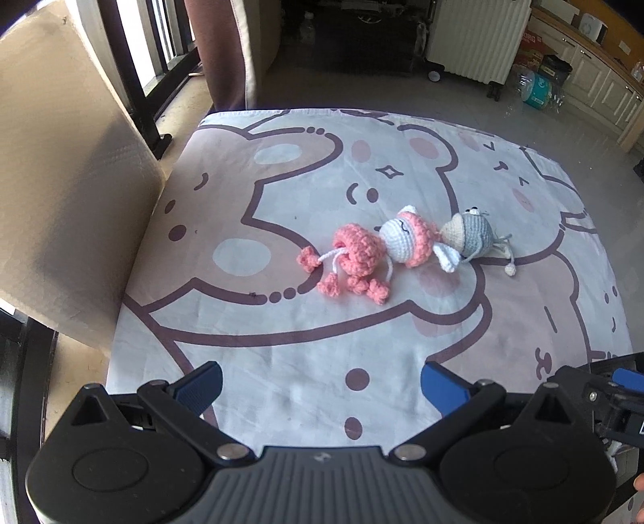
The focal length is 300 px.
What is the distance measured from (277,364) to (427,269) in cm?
17.7

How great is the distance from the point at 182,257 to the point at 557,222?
529 millimetres

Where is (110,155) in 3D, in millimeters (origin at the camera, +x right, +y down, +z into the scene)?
(-254, -166, 267)

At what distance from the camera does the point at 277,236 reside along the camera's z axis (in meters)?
0.313

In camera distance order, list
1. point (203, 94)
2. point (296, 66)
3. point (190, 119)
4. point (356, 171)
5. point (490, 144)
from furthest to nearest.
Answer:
1. point (296, 66)
2. point (203, 94)
3. point (190, 119)
4. point (490, 144)
5. point (356, 171)

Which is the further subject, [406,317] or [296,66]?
[296,66]

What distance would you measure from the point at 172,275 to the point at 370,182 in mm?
257

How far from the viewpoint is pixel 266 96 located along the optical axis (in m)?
0.734

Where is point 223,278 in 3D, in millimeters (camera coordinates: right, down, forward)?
(-99, -15, 292)

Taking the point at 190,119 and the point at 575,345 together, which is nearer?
the point at 575,345

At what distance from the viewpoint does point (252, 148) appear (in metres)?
0.379

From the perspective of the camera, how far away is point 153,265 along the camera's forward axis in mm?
302

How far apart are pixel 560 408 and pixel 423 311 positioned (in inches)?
8.34

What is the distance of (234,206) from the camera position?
33.2 cm

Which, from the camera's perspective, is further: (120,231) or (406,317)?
(120,231)

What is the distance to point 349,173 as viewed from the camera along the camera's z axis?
1.167 ft

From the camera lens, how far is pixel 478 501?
0.041 meters

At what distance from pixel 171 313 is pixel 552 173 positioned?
2.135 ft

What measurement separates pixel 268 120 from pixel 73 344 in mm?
435

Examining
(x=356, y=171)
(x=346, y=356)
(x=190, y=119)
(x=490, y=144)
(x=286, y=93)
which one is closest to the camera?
(x=346, y=356)

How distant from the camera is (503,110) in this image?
83.4cm

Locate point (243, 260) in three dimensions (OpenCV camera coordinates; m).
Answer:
(-0.079, -0.034, 0.301)

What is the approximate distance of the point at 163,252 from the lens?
0.309 meters
